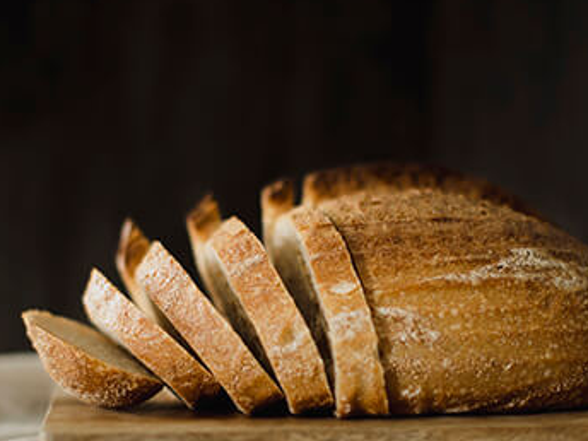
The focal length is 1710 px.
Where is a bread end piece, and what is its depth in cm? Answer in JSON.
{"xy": [88, 361], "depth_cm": 78.0}
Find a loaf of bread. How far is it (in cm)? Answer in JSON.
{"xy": [363, 306], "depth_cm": 74.2}
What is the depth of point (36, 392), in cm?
99.2
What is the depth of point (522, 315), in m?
0.764
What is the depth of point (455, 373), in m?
0.756
